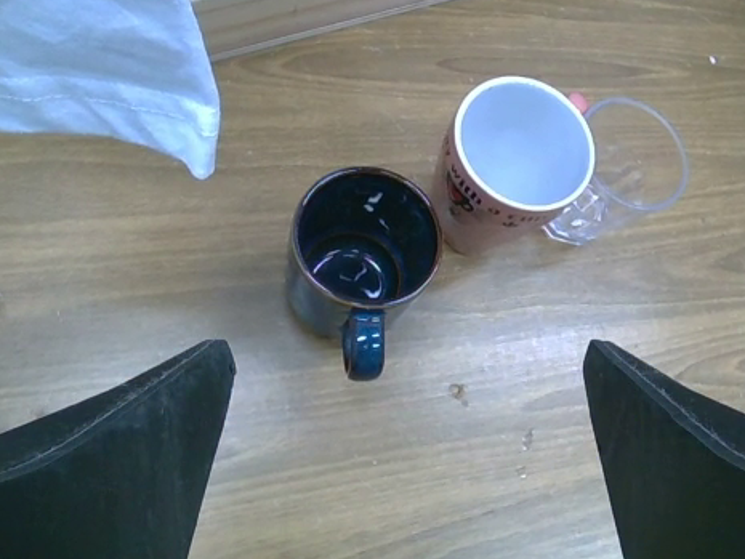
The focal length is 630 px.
Starting at the pink-printed mug at (516,162) in the picture, which direction, left or right, leads horizontally to the dark mug at (367,242)?
Answer: left
If the pink-printed mug at (516,162) slid into the dark mug at (367,242), which way would the dark mug at (367,242) get knocked from the camera's view, right or left?
Answer: left
